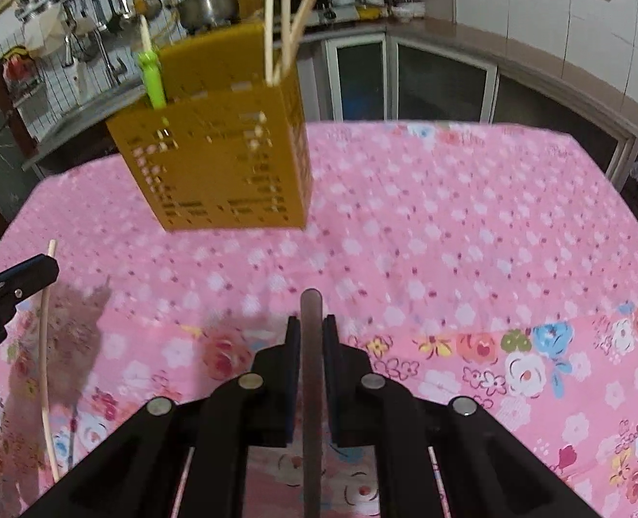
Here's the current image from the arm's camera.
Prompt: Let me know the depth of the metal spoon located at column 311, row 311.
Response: Estimated at 12.3 cm.

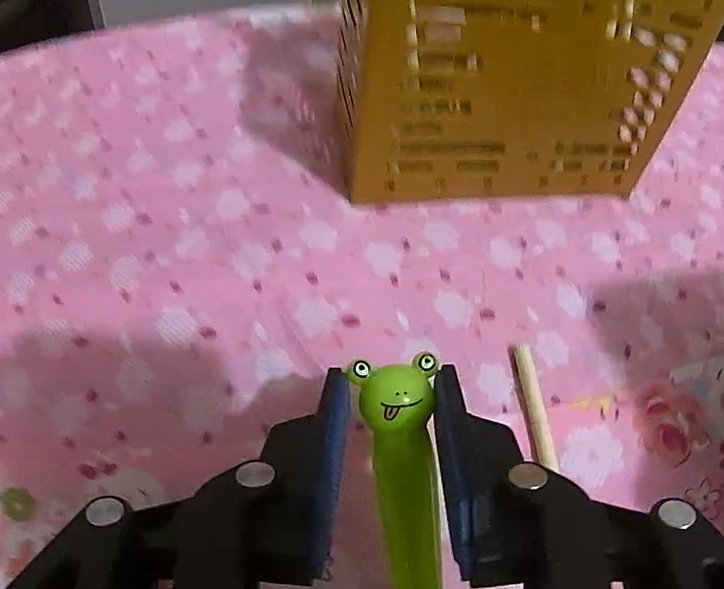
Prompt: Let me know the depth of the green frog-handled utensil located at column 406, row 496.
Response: Estimated at 10.9 cm.

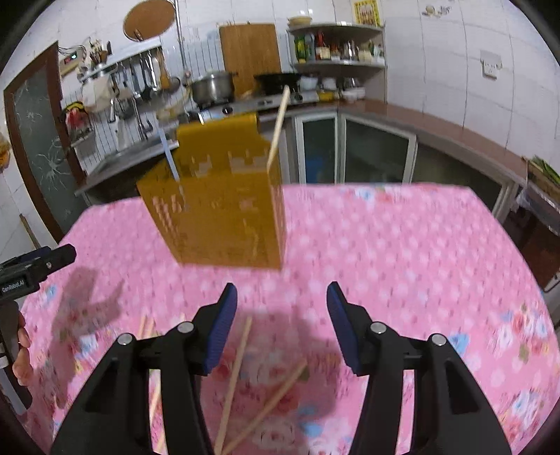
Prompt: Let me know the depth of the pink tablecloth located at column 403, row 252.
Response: Estimated at 25.5 cm.

